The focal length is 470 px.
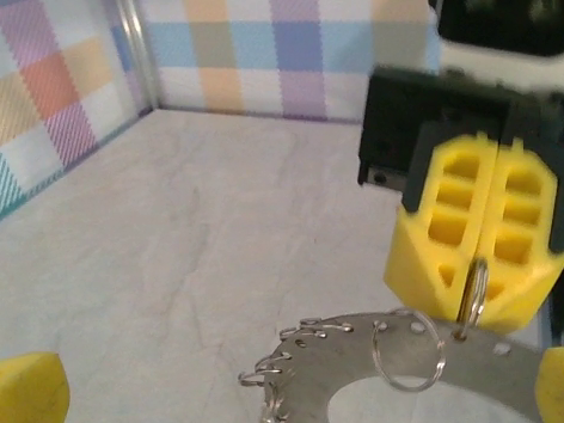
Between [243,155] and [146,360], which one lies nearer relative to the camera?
[146,360]

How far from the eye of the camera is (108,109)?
0.900 m

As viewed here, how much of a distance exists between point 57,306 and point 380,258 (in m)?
0.364

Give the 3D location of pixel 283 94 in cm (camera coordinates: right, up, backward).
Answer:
(0.4, 22.0, -88.2)

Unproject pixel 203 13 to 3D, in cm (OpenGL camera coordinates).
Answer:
(-14.3, 36.2, -84.9)

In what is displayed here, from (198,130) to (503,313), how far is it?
774mm

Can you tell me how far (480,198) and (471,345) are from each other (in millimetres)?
44

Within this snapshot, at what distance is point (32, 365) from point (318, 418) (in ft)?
0.341

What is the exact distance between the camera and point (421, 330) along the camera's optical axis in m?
0.130

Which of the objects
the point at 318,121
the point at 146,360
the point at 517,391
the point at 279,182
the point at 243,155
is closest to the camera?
the point at 517,391

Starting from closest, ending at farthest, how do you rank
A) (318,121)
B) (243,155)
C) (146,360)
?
(146,360) → (243,155) → (318,121)

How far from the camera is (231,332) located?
0.470 m

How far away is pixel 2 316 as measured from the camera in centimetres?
52.8

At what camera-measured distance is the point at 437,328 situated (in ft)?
0.416

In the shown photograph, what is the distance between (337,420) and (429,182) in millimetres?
297

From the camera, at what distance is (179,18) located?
0.874m

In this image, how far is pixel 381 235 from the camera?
55.9cm

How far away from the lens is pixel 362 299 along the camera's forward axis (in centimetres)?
48.4

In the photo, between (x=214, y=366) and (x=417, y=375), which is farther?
(x=214, y=366)

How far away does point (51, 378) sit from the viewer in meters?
0.091

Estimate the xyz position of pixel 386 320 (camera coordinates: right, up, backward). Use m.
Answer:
(0.030, -0.031, -0.135)

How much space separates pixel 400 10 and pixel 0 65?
23.89 inches

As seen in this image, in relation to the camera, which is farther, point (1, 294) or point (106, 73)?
point (106, 73)
